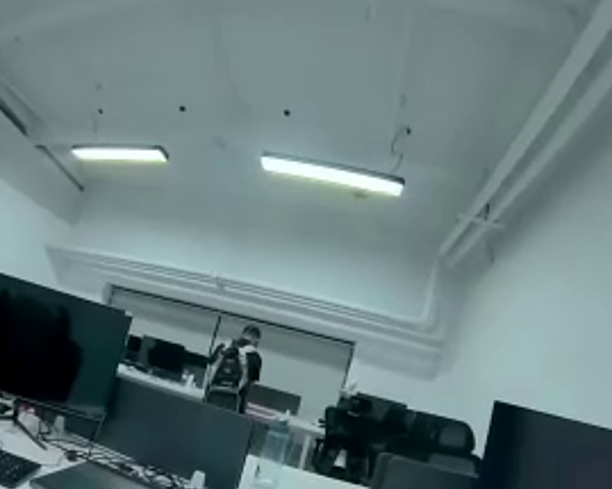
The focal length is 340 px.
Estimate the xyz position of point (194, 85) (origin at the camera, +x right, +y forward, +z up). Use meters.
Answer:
(-1.006, 3.203, 1.543)

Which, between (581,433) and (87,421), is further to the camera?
(87,421)

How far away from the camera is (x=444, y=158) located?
3.23 m

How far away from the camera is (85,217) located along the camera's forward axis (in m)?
4.83

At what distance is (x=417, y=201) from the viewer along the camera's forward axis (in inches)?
152.88

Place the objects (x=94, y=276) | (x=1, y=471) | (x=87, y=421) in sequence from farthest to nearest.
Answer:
1. (x=94, y=276)
2. (x=87, y=421)
3. (x=1, y=471)

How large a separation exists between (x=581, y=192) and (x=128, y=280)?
488.3 cm

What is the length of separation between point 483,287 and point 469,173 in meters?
1.11

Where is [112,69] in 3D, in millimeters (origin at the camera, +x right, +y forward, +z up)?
(-1812, 3119, 1823)

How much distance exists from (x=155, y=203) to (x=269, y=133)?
84.11 inches

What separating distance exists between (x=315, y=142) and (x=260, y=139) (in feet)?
1.90

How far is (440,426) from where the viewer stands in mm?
1473

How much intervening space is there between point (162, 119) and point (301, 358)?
10.349ft

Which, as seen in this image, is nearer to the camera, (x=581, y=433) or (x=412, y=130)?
(x=581, y=433)

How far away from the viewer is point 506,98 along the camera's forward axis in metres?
2.50

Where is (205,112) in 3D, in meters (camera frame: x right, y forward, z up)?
(-0.979, 3.492, 1.372)

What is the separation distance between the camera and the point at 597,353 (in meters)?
1.41

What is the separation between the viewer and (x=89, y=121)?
3.85m

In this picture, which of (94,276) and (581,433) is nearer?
(581,433)

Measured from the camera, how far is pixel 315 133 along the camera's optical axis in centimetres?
344.2

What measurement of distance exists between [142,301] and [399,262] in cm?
347.8

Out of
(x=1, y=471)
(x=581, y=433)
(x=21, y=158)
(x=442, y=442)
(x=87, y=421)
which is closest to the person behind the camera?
(x=1, y=471)

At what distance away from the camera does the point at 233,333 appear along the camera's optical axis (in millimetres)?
4203
